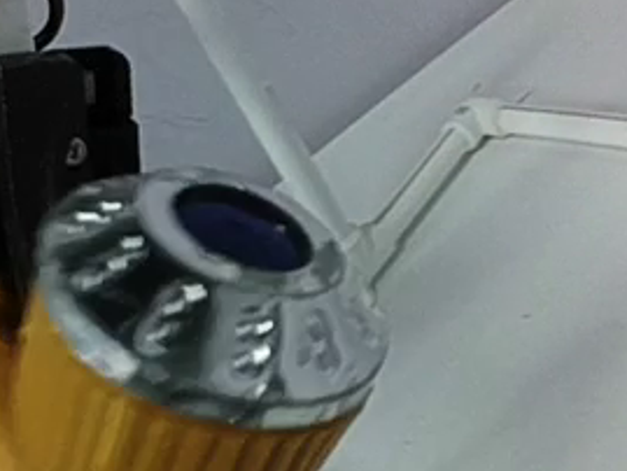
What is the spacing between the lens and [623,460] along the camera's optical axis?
41.6 centimetres

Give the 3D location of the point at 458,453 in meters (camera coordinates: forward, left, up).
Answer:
(0.475, -0.088, -0.133)

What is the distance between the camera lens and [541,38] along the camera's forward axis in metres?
0.77

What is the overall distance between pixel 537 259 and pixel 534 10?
370 millimetres

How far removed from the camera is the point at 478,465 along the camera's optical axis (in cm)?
46.2

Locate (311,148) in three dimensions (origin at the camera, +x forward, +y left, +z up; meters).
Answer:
(0.837, 0.003, 0.091)

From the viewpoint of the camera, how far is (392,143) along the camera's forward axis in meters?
0.75

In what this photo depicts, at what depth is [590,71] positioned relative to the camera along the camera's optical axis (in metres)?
0.70

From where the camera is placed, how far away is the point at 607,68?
27.13 inches

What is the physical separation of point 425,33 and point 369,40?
0.07 meters

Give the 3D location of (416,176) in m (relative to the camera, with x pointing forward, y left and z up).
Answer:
(0.657, -0.084, 0.049)

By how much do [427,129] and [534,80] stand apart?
11.1 cm

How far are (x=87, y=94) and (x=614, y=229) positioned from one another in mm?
439

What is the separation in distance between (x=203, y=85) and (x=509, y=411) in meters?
0.44

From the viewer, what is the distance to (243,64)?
0.50m

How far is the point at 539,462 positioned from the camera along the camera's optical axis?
1.452 feet

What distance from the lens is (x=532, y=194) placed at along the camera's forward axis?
2.012 ft
